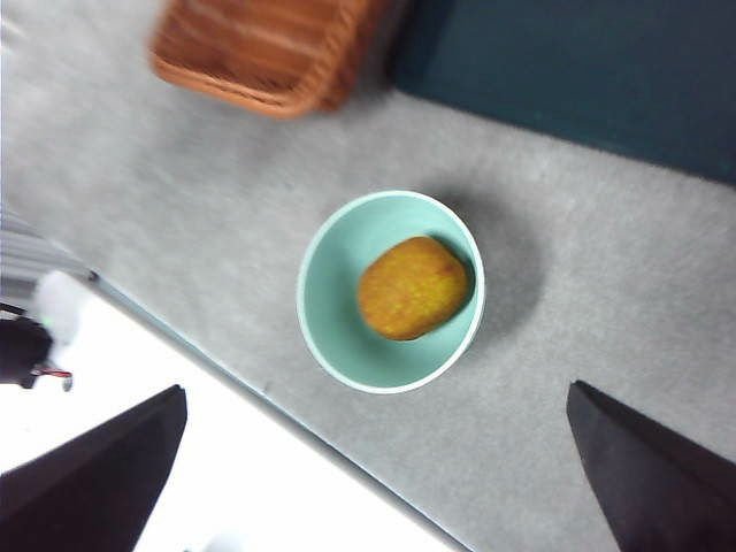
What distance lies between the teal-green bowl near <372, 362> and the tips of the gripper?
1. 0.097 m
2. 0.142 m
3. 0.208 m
3. 0.208 m
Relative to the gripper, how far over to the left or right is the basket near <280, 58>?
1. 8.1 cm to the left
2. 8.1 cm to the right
1. 8.1 cm to the left
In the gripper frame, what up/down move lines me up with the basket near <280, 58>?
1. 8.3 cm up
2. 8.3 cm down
1. 8.3 cm up
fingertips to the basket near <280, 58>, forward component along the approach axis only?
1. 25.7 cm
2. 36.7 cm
2. 36.7 cm
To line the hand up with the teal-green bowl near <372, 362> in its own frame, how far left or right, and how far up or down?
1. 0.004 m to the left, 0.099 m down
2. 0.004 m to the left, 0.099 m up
1. 0.004 m to the left, 0.099 m down
